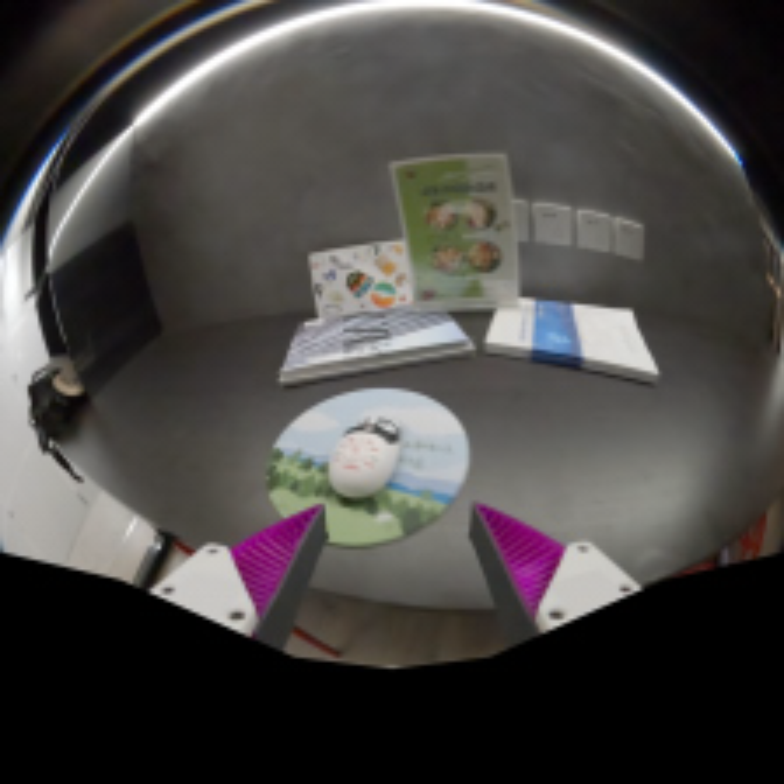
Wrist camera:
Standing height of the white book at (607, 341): 3 centimetres
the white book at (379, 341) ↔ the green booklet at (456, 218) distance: 27 centimetres
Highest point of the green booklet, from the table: 31 centimetres
